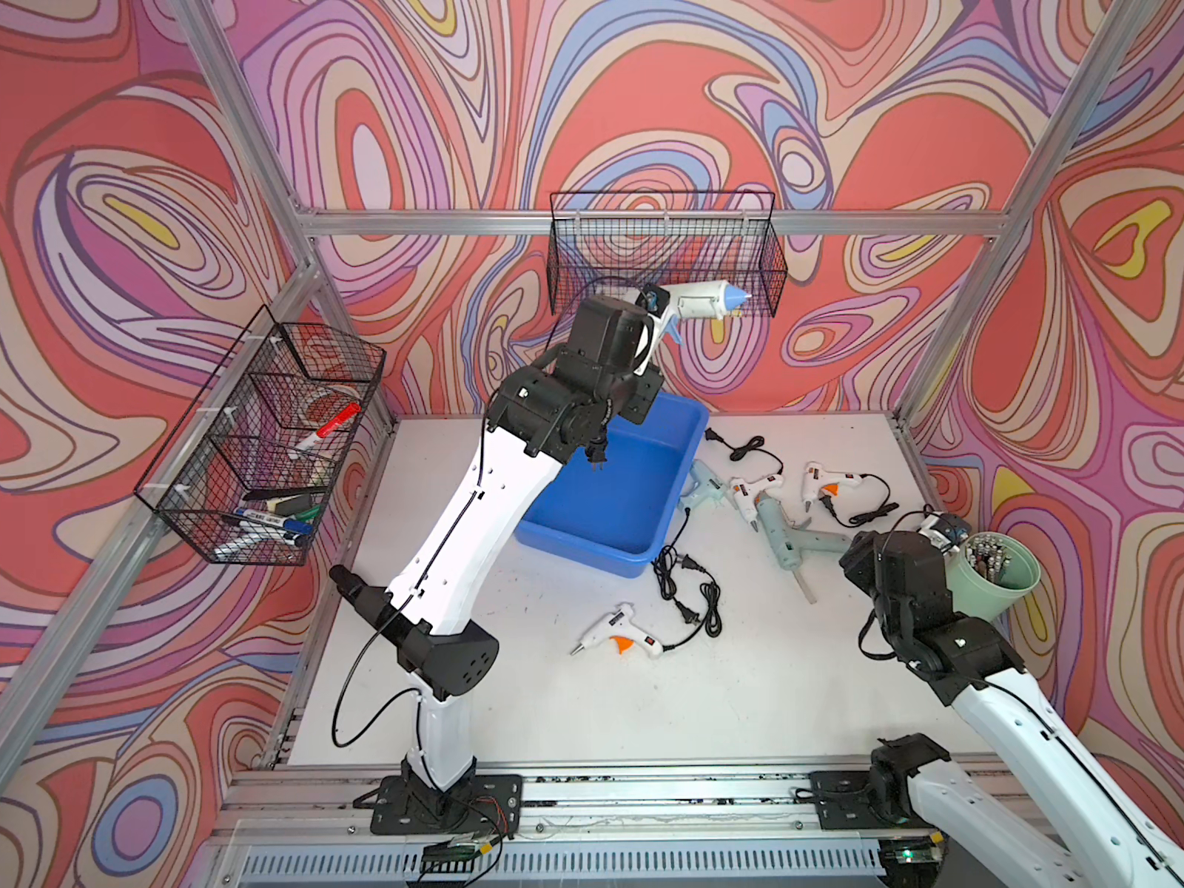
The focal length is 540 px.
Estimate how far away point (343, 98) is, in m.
0.79
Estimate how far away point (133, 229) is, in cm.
62.4
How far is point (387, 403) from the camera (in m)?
1.22
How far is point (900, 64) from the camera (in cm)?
77.2
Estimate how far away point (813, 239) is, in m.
0.97
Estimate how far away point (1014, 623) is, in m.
0.93
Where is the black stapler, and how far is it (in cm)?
(345, 582), 92.6 cm
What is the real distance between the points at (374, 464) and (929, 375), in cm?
122.4
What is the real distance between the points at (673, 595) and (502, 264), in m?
0.67
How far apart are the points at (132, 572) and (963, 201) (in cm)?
127.9
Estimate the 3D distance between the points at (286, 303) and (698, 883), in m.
1.04
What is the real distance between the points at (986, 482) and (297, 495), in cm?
114.3
